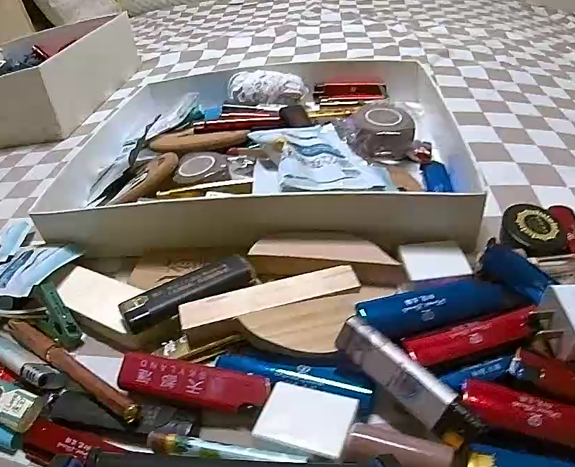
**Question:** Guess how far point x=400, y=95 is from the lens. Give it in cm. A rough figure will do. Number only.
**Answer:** 46

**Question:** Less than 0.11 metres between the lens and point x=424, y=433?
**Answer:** no

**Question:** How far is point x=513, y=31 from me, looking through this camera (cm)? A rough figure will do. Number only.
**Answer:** 72

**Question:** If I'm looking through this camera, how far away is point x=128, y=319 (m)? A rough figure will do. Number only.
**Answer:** 0.22

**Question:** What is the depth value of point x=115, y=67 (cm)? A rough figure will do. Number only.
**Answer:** 63

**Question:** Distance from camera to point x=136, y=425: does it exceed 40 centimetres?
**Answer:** no

